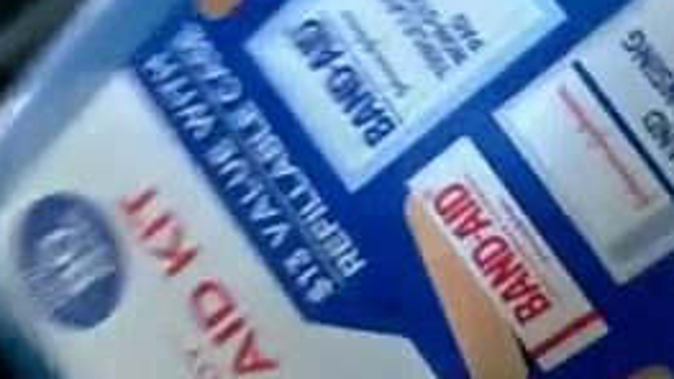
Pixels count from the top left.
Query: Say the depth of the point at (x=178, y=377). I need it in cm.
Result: 12.4 cm
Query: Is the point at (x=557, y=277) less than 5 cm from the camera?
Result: nope
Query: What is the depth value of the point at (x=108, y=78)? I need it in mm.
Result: 130 mm
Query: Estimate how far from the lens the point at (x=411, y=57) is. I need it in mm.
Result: 112 mm
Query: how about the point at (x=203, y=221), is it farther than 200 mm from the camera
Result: nope
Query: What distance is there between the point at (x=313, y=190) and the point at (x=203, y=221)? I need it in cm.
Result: 1.8 cm
